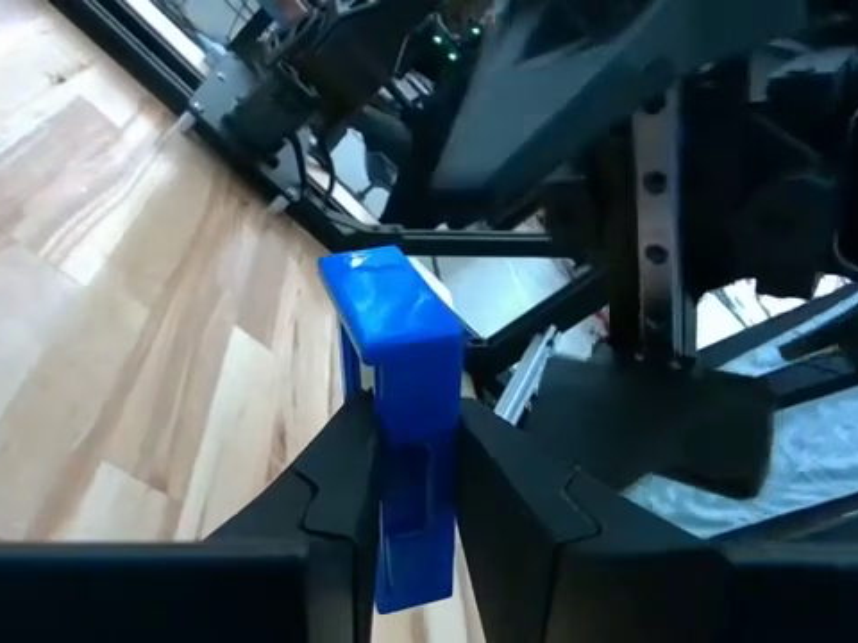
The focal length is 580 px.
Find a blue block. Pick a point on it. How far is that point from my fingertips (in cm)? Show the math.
Where the fingertips would meet: at (409, 427), depth ≈ 11.0 cm
Blue block: at (401, 329), depth ≈ 8.8 cm
Ahead = object depth − fingertip depth = 8.8 − 11.0 = -2.2 cm
Right of the fingertips ≈ -0.3 cm
Down from the fingertips ≈ -1.9 cm
Total distance = √(ahead² + right² + down²) = √((-2.2)² + (-0.3)² + (-1.9)²) = 2.9 cm
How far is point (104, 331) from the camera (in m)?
0.29
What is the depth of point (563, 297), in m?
0.63
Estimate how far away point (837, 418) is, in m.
2.06
